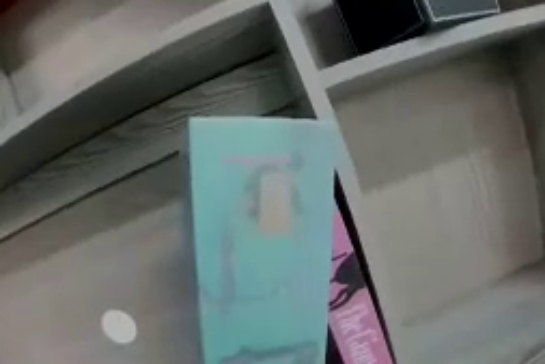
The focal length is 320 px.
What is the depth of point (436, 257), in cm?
34.7
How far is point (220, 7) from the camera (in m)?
0.18
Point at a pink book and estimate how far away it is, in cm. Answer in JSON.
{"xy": [365, 330], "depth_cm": 19.5}
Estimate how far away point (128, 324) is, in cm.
38.7
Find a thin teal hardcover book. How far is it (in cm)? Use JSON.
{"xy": [261, 287], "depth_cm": 8.7}
